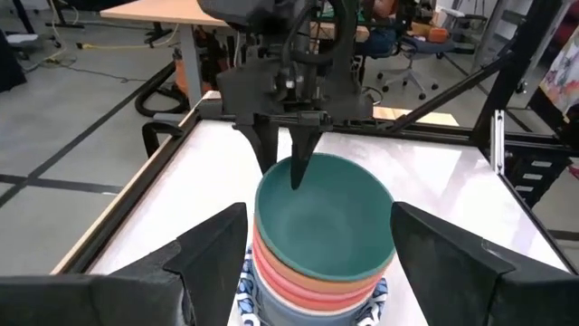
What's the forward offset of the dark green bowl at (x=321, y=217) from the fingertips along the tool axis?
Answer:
roughly 8.3 inches
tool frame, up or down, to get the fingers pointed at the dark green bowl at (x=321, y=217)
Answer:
down
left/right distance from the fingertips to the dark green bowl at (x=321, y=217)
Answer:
0.9 inches right
